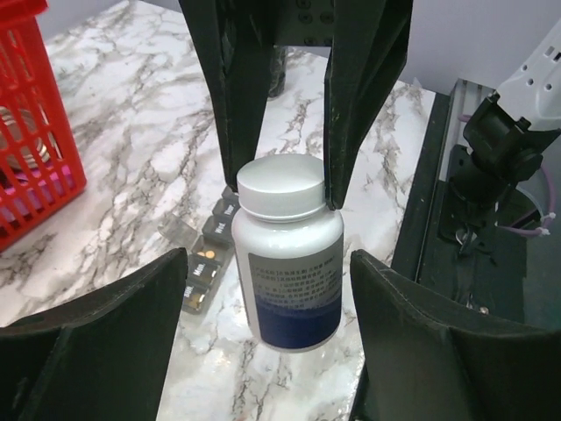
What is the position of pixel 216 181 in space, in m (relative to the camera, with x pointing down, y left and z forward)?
(-0.046, 0.090, 0.471)

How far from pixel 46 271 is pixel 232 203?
21.7cm

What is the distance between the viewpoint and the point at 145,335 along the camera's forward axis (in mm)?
106

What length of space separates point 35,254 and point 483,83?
0.790 m

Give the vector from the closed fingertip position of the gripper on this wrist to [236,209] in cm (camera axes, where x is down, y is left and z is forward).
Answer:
(-2.5, 5.0, 26.8)

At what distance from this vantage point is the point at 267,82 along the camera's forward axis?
0.535ft

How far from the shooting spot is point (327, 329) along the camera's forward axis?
0.165m

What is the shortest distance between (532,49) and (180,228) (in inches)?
26.17

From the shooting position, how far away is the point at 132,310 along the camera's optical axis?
0.320 ft

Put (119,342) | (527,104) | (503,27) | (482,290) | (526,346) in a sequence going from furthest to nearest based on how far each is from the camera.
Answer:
(503,27) → (482,290) → (527,104) → (119,342) → (526,346)

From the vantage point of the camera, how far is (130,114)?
0.536 metres

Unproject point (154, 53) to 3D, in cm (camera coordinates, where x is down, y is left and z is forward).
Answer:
(-30.4, 24.3, 64.5)

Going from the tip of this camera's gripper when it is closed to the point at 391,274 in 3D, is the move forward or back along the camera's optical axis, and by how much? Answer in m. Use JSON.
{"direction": "back", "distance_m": 0.038}

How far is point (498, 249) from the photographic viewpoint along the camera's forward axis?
1.454ft

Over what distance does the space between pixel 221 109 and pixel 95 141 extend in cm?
44.3

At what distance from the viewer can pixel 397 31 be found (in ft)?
0.435

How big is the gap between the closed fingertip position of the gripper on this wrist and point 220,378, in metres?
0.229

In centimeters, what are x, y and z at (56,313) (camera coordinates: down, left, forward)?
(2.4, 5.5, 8.2)

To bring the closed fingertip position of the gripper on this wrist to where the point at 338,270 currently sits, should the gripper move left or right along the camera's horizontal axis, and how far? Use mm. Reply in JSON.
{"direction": "right", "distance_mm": 32}

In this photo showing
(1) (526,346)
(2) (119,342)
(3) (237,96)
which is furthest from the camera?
(3) (237,96)

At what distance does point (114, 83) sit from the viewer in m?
0.580

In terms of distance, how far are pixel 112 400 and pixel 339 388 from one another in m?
0.289

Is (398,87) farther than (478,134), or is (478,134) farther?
(398,87)

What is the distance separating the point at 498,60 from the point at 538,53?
1.136 ft

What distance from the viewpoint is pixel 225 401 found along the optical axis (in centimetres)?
31.4

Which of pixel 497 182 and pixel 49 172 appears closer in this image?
pixel 49 172

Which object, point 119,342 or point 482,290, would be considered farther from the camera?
point 482,290
